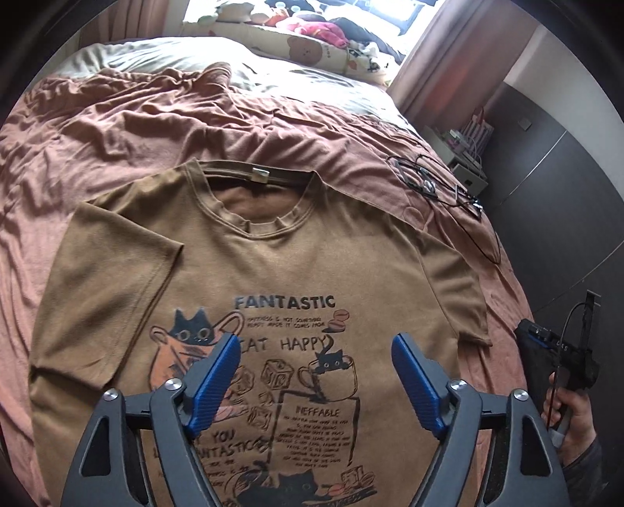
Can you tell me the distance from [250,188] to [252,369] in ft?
0.782

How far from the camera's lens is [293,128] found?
42.8 cm

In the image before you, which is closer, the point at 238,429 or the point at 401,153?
the point at 238,429

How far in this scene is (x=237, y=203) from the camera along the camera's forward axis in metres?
0.292

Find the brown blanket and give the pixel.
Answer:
[98,128]

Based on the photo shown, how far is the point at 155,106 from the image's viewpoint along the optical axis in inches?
12.50

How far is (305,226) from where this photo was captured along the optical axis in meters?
0.319

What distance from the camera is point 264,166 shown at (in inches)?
12.73

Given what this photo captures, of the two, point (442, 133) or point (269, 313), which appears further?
point (442, 133)

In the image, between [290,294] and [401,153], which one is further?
[401,153]

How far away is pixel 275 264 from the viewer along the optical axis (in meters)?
0.272

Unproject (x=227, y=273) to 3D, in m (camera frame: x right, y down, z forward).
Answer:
(-0.091, 0.003, 0.244)

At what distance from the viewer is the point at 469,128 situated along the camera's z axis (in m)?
1.099

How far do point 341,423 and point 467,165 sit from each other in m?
1.476

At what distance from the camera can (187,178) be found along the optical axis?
263mm

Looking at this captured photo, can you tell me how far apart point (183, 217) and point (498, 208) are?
166.3cm

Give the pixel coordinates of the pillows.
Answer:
(312,46)

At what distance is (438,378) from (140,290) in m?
0.251

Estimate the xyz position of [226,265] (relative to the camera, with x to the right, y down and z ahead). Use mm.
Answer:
(-94, -5, 248)
